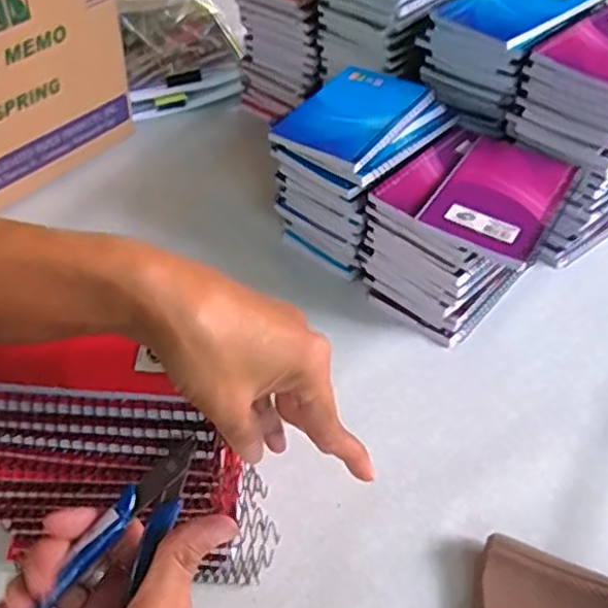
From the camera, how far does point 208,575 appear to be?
411mm

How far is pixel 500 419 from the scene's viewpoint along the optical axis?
20.46 inches

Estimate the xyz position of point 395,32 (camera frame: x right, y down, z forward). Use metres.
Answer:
(0.082, -0.246, 0.637)

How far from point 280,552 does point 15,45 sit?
47.2 cm

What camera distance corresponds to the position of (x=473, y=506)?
46.3 centimetres

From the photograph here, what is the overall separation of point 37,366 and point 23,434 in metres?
0.036

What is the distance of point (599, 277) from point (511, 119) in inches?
6.54

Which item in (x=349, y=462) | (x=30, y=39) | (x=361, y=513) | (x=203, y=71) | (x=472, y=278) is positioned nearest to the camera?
(x=349, y=462)

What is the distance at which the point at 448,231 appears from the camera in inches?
19.84

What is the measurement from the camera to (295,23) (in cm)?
70.1

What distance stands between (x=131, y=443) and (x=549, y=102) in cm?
42.7

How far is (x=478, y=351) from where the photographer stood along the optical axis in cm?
56.3

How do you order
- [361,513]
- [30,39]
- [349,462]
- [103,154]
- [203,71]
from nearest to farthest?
[349,462]
[361,513]
[30,39]
[103,154]
[203,71]

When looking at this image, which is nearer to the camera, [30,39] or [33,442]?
[33,442]

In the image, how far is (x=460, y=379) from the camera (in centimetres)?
54.4

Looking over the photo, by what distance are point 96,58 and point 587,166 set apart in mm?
453

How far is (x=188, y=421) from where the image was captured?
0.337m

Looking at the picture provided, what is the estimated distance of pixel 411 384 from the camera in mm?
539

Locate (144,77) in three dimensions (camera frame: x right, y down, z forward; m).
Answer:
(-0.187, -0.265, 0.799)

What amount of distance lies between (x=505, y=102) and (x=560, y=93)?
0.054 metres

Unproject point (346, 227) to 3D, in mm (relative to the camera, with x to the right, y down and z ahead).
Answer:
(35, -63, 572)

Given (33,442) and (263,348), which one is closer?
(263,348)

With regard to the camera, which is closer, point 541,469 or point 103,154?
point 541,469
